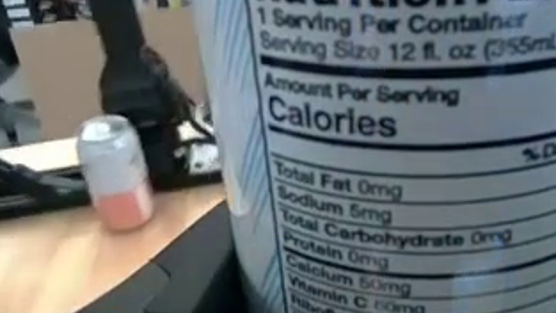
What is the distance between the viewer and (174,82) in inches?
27.91

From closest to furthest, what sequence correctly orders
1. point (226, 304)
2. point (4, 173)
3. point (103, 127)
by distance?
point (226, 304) < point (103, 127) < point (4, 173)

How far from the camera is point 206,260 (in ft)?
0.258

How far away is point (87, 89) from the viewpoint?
2.112 metres

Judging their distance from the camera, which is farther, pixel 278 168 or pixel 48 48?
pixel 48 48

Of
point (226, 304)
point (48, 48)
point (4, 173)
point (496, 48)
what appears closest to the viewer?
point (496, 48)

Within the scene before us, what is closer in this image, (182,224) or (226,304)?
(226,304)

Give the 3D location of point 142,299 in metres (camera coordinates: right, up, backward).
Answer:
(-0.015, -0.016, -0.069)

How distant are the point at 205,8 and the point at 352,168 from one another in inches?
0.96

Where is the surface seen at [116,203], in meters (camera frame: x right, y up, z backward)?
(-0.175, -0.051, -0.673)

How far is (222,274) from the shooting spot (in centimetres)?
7.6

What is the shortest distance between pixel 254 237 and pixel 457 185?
2.7 cm

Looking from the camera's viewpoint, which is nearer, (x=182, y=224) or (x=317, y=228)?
(x=317, y=228)

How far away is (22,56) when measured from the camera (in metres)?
2.056

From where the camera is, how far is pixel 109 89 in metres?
0.674

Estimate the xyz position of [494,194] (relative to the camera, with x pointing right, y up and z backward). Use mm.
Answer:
(23, -4, -59)

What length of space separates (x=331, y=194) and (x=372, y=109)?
0.037 ft

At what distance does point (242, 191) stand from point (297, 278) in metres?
0.012

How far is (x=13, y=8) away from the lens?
2.080 metres

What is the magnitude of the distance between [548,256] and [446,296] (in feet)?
0.041

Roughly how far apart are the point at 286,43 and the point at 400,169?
17mm

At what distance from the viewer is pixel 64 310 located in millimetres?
608

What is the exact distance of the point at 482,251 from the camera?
0.062 m
